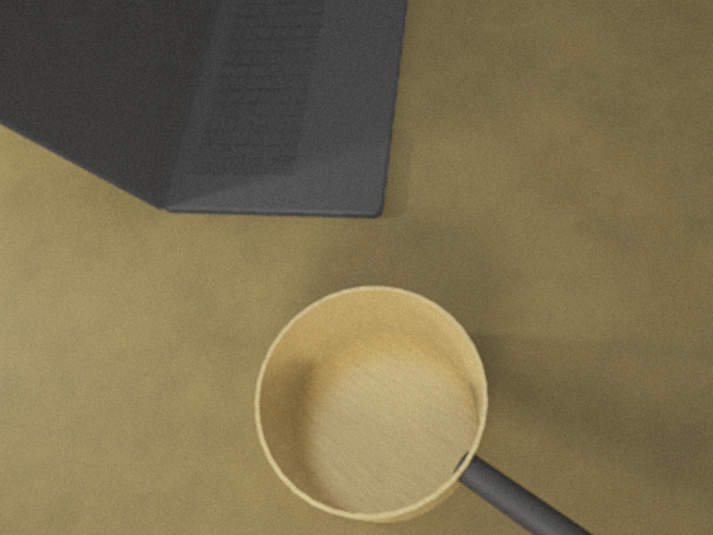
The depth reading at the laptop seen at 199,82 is 717 mm.
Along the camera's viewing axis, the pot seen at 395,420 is 523 mm out.
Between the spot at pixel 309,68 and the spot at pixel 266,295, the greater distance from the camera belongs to the spot at pixel 309,68.
